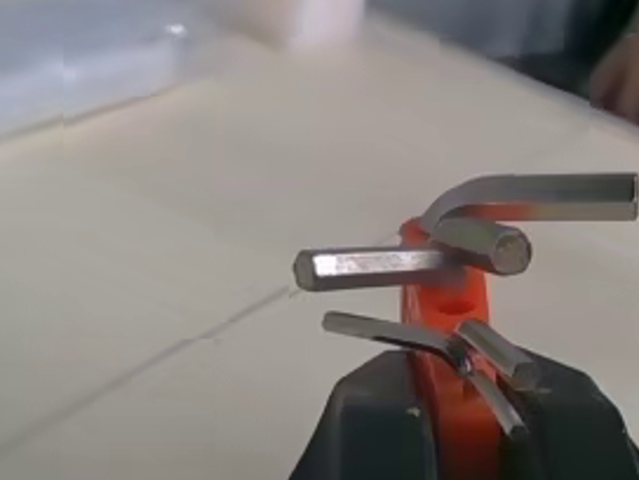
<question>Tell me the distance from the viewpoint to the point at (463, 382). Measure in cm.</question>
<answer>Maybe 8.3 centimetres.</answer>
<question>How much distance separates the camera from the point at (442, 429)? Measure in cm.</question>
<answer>It's about 8.0 centimetres away.</answer>
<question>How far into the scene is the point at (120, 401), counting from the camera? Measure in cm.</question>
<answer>30.3 centimetres from the camera.</answer>
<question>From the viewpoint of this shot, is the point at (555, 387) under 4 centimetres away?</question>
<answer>nope</answer>
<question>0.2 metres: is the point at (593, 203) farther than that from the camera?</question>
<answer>nope</answer>
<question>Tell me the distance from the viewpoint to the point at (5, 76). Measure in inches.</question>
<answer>Roughly 17.1 inches.</answer>
